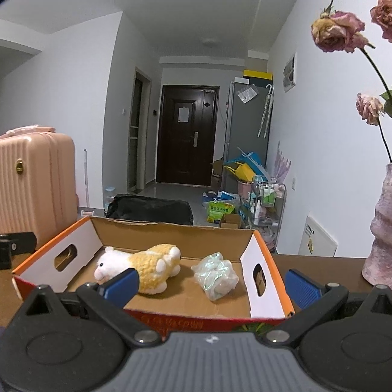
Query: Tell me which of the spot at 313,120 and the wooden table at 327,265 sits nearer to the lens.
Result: the wooden table at 327,265
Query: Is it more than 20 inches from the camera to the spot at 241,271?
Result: no
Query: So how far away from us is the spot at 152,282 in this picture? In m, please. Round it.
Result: Around 0.28 meters.
